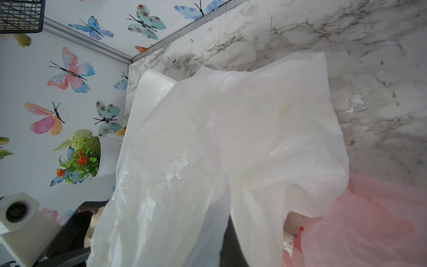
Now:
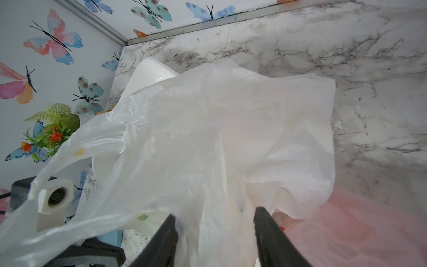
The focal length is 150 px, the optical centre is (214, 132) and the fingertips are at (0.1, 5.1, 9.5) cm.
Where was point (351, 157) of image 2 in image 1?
[380, 136]
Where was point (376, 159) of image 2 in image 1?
[415, 134]
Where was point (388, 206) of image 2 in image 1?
out of view
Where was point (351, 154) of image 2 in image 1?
[379, 132]
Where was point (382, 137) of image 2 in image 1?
[420, 104]
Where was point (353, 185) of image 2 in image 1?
[387, 170]
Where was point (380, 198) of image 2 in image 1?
[424, 183]
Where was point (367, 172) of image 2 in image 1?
[404, 152]
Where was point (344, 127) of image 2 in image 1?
[366, 101]
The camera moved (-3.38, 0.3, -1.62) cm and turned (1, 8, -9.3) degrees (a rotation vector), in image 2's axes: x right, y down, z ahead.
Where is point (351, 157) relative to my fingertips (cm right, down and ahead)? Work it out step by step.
Same point in image 1: (380, 136)
Lens distortion: small
Corrected for the turn = (380, 136) rotated by (-1, -8, 9.3) degrees = (337, 160)
Shift in x = 337 - 351 = -14 px
Pixels from centre = 337 - 214 = 123 px
Depth = (focal length * move right - pixels from centre * move ahead) / shift = (150 * (-3.38) - 123 * (-1.62)) / (-14) = (-507 - (-199.26)) / (-14) = -307.74 / (-14) = 22.0 cm
Right of the camera ≈ 20.2 cm
Down from the camera ≈ 3.5 cm
From the fingertips = (right, down, depth) - fingertips = (20.2, 3.5, 22.0) - (0.1, 5.1, 9.5) = (20.1, -1.6, 12.5) cm
Between the fingers? no
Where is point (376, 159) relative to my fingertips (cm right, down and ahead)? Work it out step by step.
Same point in image 1: (415, 134)
Lens distortion: small
Corrected for the turn = (415, 134) rotated by (-1, -8, 9.3) degrees = (363, 162)
Shift in x = 363 - 376 = -13 px
Pixels from centre = 363 - 214 = 149 px
Depth = (focal length * move right - pixels from centre * move ahead) / shift = (150 * (-3.38) - 149 * (-1.62)) / (-13) = (-507 - (-241.38)) / (-13) = -265.62 / (-13) = 20.4 cm
Right of the camera ≈ 22.2 cm
Down from the camera ≈ 3.5 cm
From the fingertips = (right, down, depth) - fingertips = (22.2, 3.5, 20.4) - (0.1, 5.1, 9.5) = (22.1, -1.6, 10.9) cm
Between the fingers? no
